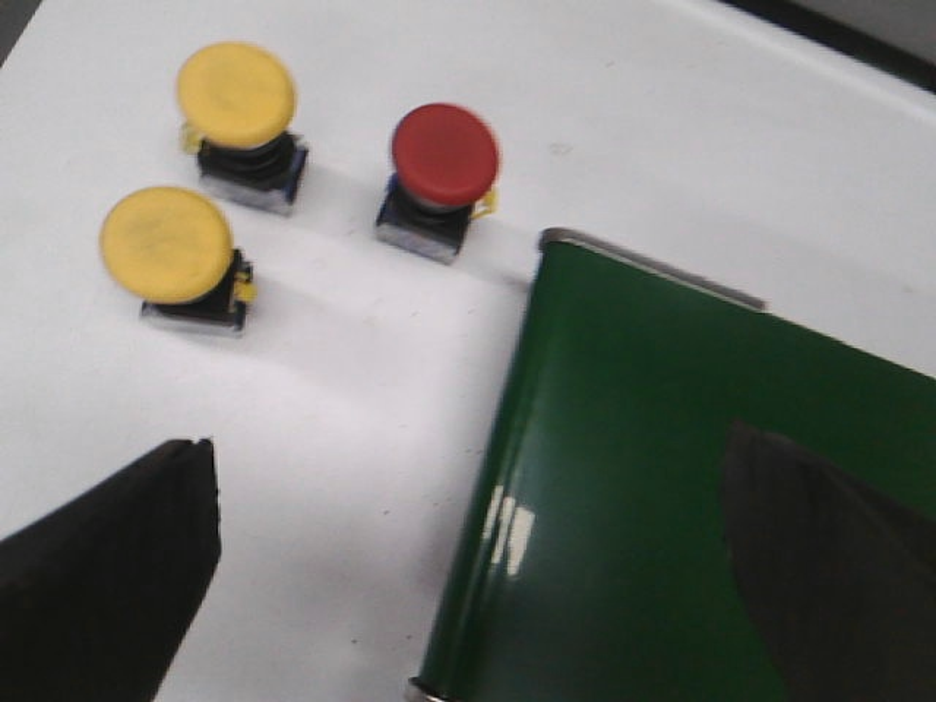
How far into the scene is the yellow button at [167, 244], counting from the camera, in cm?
22
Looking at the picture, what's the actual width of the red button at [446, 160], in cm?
4
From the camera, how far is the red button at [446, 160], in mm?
246
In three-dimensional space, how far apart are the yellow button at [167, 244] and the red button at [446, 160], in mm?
94
